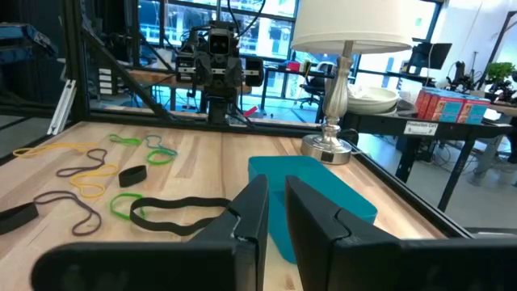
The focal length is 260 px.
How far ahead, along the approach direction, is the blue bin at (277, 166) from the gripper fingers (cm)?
32.6

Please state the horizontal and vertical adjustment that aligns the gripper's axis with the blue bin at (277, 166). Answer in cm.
right: 2.5, down: 14.6

